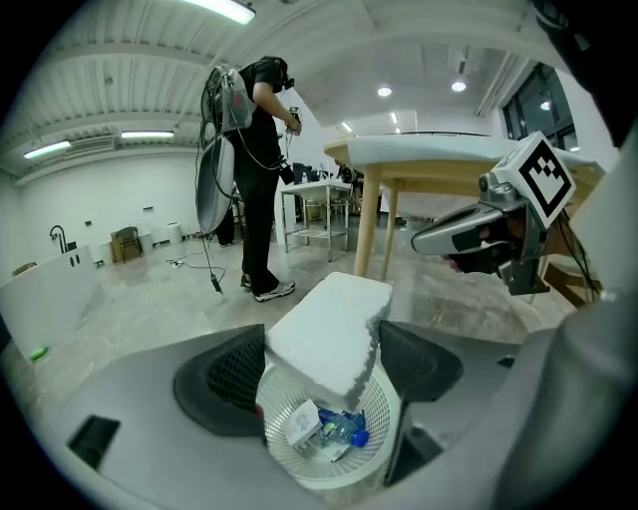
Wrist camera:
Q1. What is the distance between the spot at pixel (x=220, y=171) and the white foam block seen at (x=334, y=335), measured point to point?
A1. approximately 69 cm

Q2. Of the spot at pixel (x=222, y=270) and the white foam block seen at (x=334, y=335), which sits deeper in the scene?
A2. the spot at pixel (x=222, y=270)

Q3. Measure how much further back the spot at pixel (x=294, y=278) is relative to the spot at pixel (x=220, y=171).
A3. approximately 70 cm

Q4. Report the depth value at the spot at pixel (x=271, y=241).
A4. approximately 239 cm

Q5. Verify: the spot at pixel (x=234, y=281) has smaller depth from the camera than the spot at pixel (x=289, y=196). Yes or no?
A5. yes

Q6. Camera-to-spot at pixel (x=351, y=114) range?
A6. approximately 565 cm

